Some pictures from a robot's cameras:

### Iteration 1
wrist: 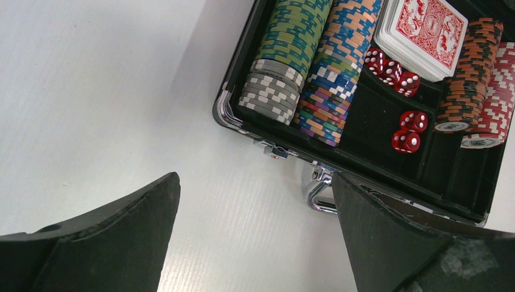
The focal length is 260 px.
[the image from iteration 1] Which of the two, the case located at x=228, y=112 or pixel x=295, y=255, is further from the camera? Looking at the case located at x=228, y=112 and pixel x=295, y=255, the one further back is pixel x=295, y=255.
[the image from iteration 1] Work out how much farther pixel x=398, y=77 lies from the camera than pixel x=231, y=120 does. Pixel x=398, y=77 is farther from the camera than pixel x=231, y=120 by 64 mm.

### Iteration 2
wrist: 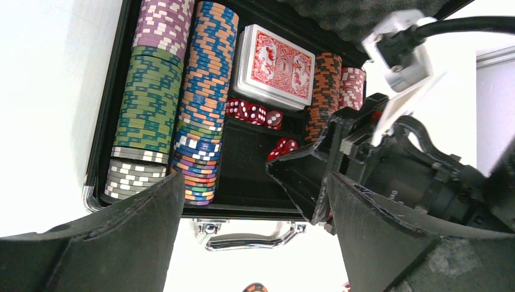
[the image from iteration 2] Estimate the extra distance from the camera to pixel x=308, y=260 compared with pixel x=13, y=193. Depth-wise, pixel x=308, y=260 exceeds pixel x=13, y=193 by 148 mm.

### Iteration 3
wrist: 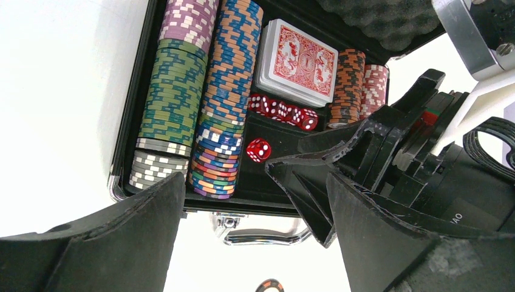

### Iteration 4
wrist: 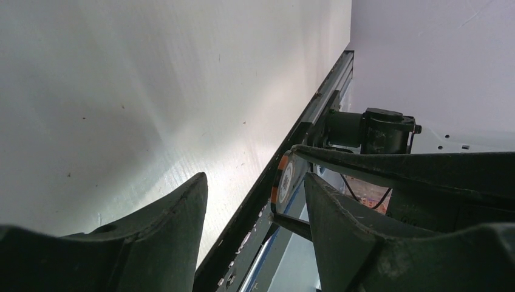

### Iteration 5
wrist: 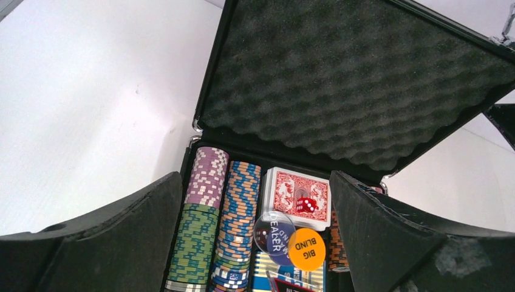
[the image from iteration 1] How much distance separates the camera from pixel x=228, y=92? Relative to the camera, pixel x=228, y=92 sits at a depth of 169 mm.
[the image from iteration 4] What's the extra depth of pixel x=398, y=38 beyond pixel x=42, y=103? How much farther pixel x=398, y=38 is than pixel x=42, y=103 from the camera: 538 mm.
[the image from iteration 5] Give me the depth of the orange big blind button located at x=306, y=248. The camera sees the orange big blind button located at x=306, y=248 at a depth of 311 mm.
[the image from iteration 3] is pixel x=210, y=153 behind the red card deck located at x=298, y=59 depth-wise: no
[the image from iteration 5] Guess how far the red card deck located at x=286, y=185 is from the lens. Along the camera's viewing axis, the red card deck located at x=286, y=185 is 340 mm out.
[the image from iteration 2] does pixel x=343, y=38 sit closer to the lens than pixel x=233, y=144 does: no
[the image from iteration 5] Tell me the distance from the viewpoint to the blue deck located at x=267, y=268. From where the picture was taken, the blue deck located at x=267, y=268 is about 296 mm away.
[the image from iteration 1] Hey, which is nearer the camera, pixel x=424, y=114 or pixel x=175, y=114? Looking at pixel x=424, y=114 and pixel x=175, y=114, what sits nearer the lens is pixel x=175, y=114.
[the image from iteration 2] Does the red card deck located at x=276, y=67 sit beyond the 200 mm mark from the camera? yes
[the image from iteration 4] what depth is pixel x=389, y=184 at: Judging by eye, pixel x=389, y=184 is 141 mm from the camera.
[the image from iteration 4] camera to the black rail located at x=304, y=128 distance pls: In camera coordinates, the black rail located at x=304, y=128 has a depth of 396 mm.
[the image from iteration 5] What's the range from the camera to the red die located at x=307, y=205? The red die located at x=307, y=205 lies at roughly 325 mm from the camera.
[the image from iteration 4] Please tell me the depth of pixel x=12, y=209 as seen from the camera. Along the camera's viewing axis, pixel x=12, y=209 is 92 mm out.
